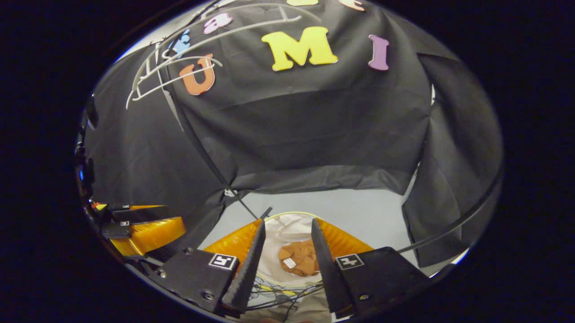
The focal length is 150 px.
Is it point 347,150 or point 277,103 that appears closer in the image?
point 277,103

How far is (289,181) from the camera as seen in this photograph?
1.392m

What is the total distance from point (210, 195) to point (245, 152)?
1.894ft

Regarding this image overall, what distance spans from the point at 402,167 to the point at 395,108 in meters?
0.550

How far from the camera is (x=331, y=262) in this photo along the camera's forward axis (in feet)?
0.225

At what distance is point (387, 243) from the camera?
28.06 inches

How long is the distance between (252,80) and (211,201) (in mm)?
1189

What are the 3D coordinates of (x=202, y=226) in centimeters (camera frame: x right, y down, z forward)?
(-93.5, 74.3, 119.9)

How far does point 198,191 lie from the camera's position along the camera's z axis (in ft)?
3.374

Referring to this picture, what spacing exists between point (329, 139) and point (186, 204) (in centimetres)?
137.2

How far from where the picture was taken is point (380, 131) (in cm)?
80.8

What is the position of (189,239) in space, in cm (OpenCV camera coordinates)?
(-106.2, 89.4, 104.8)

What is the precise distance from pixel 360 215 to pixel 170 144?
1.508m

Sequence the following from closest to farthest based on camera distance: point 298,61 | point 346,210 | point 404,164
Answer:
1. point 298,61
2. point 404,164
3. point 346,210

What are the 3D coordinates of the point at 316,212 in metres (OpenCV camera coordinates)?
(0.231, 0.461, 1.162)

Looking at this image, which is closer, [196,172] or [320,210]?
[196,172]

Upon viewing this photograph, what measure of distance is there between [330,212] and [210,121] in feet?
3.977

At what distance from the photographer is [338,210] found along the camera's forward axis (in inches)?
43.79

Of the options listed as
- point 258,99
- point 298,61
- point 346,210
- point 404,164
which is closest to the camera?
point 298,61

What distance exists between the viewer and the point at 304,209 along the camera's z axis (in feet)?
3.990

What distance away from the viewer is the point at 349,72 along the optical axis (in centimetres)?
56.2

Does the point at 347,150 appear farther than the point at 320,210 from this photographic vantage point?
No

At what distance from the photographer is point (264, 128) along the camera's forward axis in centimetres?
90.7
